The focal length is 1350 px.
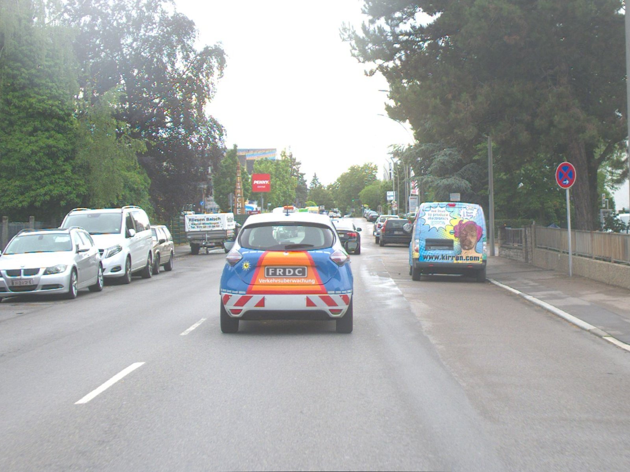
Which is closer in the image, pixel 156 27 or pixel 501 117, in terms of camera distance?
pixel 501 117

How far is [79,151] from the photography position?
42.9 metres

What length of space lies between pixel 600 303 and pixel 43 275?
10.7 m

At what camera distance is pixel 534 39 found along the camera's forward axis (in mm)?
33166

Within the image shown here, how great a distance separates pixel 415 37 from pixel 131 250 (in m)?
10.2

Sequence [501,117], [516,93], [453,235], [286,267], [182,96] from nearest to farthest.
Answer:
[286,267], [453,235], [516,93], [501,117], [182,96]

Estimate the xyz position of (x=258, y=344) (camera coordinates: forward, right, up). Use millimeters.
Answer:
(15705, -654, -1260)

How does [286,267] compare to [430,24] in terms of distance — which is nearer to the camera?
[286,267]

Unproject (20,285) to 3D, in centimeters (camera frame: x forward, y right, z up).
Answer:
(2629, -573, -96)

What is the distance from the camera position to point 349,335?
16.7 metres

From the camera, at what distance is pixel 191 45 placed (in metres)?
68.4

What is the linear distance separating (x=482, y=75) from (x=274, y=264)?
19130 mm

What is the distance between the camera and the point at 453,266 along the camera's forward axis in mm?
32555

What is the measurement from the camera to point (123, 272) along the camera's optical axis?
32.2 m

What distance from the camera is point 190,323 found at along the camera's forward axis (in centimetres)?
1887

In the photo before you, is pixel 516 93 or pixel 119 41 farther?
pixel 119 41

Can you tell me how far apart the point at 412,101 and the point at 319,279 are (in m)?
18.0

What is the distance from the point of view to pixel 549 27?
33.2 meters

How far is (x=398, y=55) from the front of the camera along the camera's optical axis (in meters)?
36.7

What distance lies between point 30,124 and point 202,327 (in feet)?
85.1

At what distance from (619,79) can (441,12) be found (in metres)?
5.63

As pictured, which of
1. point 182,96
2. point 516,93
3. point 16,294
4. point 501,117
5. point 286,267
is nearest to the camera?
point 286,267

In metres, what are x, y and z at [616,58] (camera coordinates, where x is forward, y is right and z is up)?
(38.49, 8.63, 5.05)
